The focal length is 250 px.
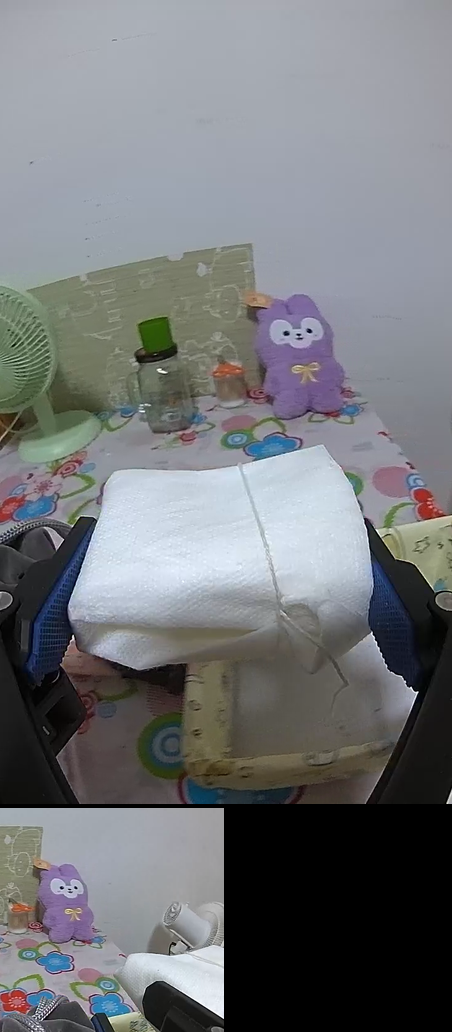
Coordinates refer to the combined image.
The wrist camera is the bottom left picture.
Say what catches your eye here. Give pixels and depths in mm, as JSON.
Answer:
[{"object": "purple plush bunny", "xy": [68, 903], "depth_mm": 637}]

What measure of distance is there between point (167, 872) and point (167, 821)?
0.628 feet

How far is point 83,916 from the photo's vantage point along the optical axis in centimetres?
65.3

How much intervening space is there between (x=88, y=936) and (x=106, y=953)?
0.243 feet

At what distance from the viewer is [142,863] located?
855mm

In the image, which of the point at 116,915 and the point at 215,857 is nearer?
the point at 116,915

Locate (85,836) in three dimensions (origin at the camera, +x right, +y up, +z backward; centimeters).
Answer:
(-6.9, 25.1, -72.5)

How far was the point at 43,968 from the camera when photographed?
1.671ft

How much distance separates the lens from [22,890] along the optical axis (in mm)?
691

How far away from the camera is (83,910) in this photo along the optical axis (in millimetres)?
660

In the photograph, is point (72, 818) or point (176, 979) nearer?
point (176, 979)

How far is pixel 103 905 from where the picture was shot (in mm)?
839

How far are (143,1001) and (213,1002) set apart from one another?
0.113 ft

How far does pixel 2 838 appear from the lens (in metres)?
0.61

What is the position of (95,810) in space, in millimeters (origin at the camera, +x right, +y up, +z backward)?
(-33, 331, -709)

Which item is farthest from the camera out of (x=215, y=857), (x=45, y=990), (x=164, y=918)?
(x=215, y=857)

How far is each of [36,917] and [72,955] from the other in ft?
0.74

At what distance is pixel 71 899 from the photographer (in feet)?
2.11
